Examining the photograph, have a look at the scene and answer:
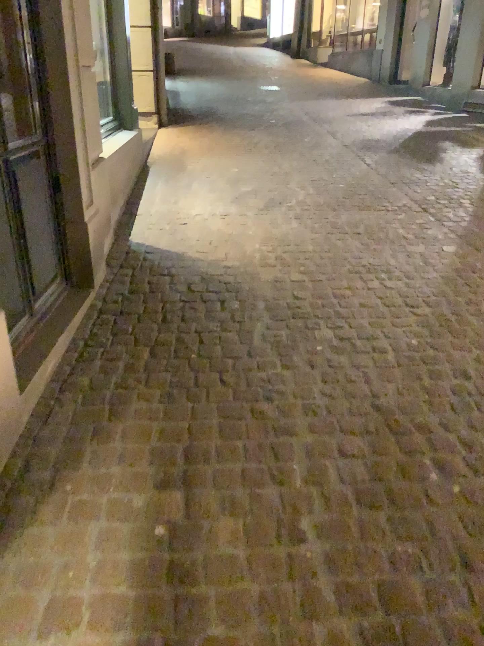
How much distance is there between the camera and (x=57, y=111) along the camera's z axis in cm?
247

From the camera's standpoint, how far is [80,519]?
1538 mm

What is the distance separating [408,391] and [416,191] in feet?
9.89

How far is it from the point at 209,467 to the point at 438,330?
4.65 ft

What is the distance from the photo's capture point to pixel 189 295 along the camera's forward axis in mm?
2824

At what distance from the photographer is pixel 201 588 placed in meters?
1.37

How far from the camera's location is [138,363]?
7.42 feet

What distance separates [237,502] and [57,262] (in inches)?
60.6

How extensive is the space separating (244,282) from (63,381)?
1.21 meters

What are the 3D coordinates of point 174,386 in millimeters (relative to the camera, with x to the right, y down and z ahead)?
(-267, 279, 2129)

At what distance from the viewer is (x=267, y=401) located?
206 centimetres

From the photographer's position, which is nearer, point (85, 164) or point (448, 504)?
point (448, 504)

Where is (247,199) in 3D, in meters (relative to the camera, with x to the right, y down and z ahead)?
(0.05, -0.95, 4.34)

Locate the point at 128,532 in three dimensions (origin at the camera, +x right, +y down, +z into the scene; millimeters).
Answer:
(-318, 611, 1509)

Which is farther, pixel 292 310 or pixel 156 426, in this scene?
pixel 292 310

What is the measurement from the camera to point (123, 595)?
52.8 inches

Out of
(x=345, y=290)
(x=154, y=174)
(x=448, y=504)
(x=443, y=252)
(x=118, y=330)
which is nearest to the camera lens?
(x=448, y=504)

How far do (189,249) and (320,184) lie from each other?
1906 mm

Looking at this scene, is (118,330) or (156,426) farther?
(118,330)

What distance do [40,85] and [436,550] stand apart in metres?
2.32

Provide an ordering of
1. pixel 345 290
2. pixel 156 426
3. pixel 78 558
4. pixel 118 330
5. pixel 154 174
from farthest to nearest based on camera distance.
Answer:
1. pixel 154 174
2. pixel 345 290
3. pixel 118 330
4. pixel 156 426
5. pixel 78 558

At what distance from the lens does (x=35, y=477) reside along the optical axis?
1.67 metres

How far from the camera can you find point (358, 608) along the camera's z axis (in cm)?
133
